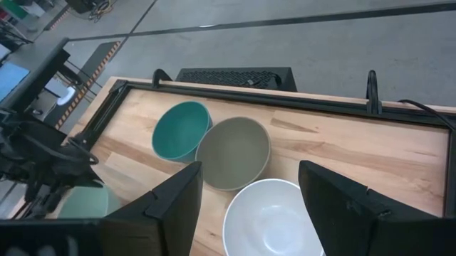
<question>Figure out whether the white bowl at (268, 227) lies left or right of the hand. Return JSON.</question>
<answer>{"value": "right"}</answer>
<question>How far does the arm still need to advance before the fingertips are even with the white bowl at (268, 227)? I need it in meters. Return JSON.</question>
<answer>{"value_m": 0.213}</answer>
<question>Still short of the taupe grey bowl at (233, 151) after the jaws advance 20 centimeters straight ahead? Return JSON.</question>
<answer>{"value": true}</answer>
